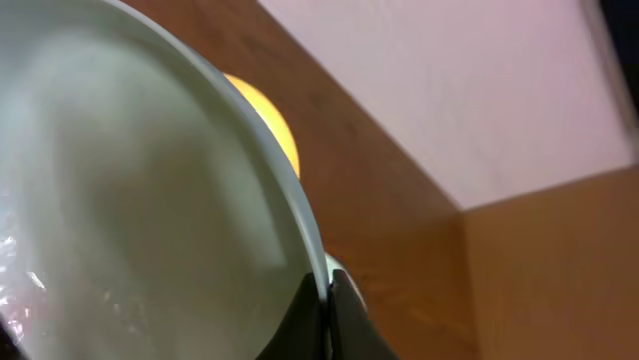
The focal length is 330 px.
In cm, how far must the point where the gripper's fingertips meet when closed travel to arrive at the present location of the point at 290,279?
1.1

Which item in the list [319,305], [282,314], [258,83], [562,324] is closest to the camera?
[319,305]

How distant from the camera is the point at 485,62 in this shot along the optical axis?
0.543m

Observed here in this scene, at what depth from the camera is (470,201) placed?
833mm

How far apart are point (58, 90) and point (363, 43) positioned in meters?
0.510

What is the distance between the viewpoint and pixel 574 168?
69.1 cm

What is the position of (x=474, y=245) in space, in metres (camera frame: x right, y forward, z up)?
(0.387, 0.790, -0.163)

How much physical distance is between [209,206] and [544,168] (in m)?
0.802

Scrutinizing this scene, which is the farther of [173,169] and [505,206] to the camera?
[505,206]

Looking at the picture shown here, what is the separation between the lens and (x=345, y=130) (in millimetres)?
589

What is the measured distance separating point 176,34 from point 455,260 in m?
0.704

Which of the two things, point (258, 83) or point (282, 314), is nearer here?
point (282, 314)

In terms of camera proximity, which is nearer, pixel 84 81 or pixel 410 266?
pixel 84 81

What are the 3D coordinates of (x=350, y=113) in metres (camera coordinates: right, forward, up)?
(0.066, 0.624, 0.125)

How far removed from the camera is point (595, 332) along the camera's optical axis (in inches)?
21.55

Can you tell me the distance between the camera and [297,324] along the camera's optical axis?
66mm

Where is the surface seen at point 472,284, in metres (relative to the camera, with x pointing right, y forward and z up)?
(0.355, 0.732, -0.240)

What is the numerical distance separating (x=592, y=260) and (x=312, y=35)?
66.4cm

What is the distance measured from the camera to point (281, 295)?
0.104 metres

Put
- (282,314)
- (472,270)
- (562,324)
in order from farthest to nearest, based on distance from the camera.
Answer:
(472,270) → (562,324) → (282,314)

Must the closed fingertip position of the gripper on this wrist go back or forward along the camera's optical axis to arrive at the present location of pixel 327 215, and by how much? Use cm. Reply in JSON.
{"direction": "forward", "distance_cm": 37.6}

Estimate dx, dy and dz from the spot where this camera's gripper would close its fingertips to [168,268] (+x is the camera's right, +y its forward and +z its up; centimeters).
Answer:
(-5.6, 2.6, 0.1)

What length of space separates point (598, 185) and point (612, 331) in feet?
0.956

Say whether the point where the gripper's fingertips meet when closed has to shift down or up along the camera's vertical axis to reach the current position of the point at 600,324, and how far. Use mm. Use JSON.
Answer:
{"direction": "down", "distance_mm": 213}

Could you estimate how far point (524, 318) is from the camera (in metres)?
0.627

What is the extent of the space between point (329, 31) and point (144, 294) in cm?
51.7

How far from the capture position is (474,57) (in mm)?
538
